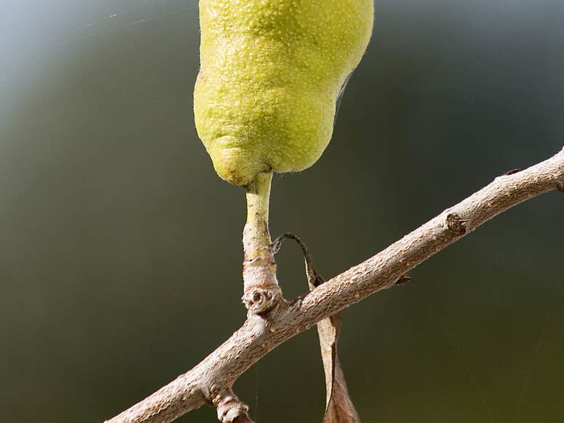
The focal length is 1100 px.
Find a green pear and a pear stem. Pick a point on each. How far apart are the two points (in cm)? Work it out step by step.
Green pear: at (277, 50), depth: about 20.9 cm
Pear stem: at (259, 250), depth: about 21.4 cm
Gap across the image: about 3.8 cm
Depth gap = 21.4 - 20.9 = 0.5 cm
Distance = sqrt(gap across the image^2 + depth gap^2) = sqrt(3.8^2 + 0.5^2) = 3.8 cm
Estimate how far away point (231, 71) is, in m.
0.211
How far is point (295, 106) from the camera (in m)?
0.209
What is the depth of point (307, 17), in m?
0.210
